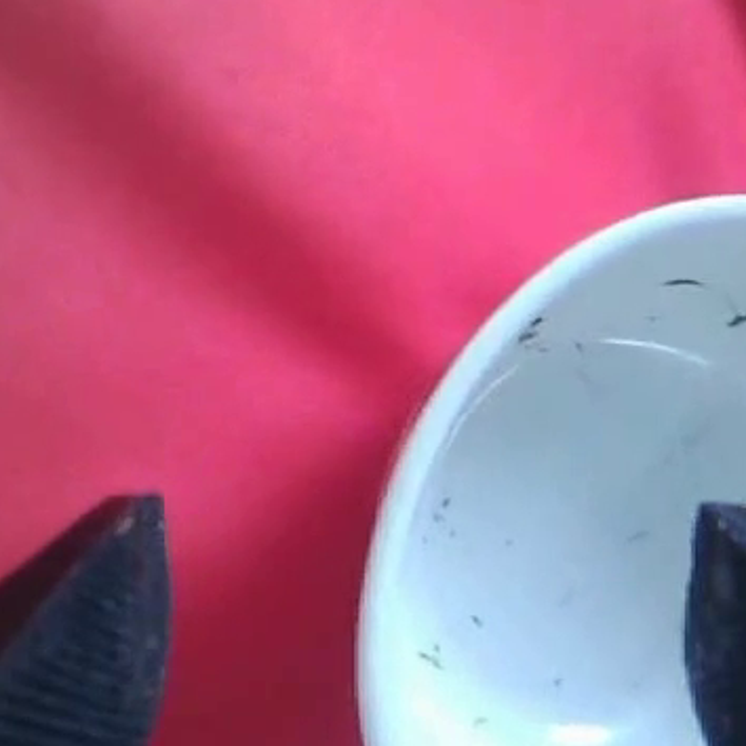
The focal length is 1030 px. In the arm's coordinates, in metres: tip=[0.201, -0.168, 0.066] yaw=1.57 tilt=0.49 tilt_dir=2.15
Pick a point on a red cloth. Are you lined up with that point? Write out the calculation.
Red cloth: pixel (76, 156)
Going straight down, the gripper lands at: (380, 524)
Offset right in the image ≈ -0.032 m
Offset up in the image ≈ 0.050 m
Image right, in the arm's axes = (cos(yaw), sin(yaw)) = (cos(1.57), sin(1.57)) = (0.001, 1.000)
Image up, in the arm's axes = (-sin(yaw), cos(yaw)) = (-1.000, 0.001)
Move = offset right × image right + offset up × image up = -0.032 × (0.001, 1.000) + 0.050 × (-1.000, 0.001) = (-0.050, -0.032) m
New position = tip + move = (0.201, -0.168) + (-0.050, -0.032) = (0.151, -0.200) m
Distance to move = √((-0.050)² + (-0.032)²) = 0.059 m
Lined up (within 0.02 m)? 0.059 ≥ 0.02, so no
